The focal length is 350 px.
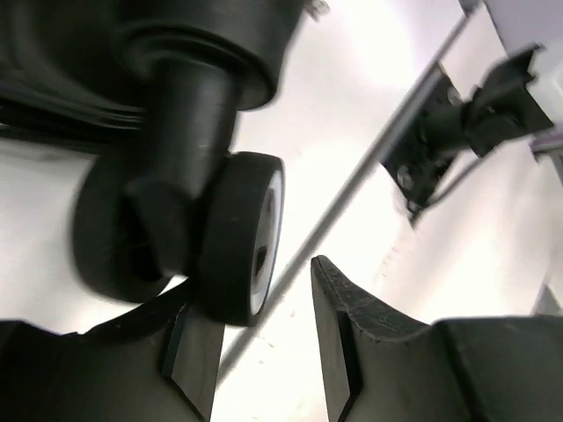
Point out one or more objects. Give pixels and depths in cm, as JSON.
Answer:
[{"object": "black wheel", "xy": [242, 238], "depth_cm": 9.7}]

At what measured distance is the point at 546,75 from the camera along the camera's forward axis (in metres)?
0.302

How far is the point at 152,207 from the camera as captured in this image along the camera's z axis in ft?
0.329

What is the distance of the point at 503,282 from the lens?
576 mm

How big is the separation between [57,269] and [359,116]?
331 mm

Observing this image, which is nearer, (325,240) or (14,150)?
(14,150)

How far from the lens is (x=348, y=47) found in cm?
39.2

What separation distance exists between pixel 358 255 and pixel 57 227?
11.53 inches

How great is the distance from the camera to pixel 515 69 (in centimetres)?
33.4

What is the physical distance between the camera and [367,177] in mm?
404

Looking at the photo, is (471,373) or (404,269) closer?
(471,373)

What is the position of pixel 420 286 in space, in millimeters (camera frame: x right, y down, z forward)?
(189, 97, 464)

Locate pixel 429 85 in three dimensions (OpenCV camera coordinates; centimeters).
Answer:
(20.4, -17.8, 47.2)

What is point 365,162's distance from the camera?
403mm

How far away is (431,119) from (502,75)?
97 millimetres

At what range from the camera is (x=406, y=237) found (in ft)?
1.470

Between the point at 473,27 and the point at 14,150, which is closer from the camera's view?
the point at 14,150

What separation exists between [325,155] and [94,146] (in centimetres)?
22.3
